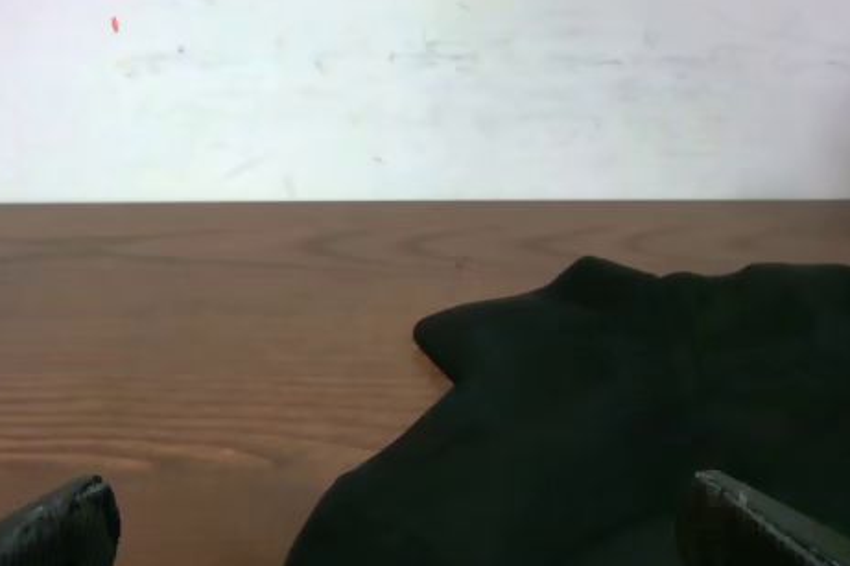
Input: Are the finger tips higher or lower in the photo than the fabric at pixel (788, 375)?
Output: Lower
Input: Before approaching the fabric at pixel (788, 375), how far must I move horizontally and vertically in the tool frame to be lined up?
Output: Right: 25.2 cm and down: 14.5 cm
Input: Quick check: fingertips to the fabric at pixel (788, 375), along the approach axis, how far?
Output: About 25.4 cm
